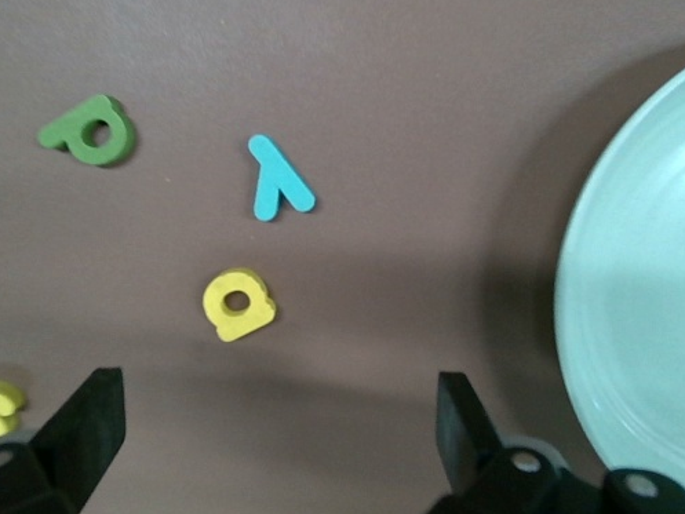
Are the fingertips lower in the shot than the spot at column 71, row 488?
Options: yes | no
no
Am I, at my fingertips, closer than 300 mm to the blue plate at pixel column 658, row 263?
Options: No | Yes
Yes
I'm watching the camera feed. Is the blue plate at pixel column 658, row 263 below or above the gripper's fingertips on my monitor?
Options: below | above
above
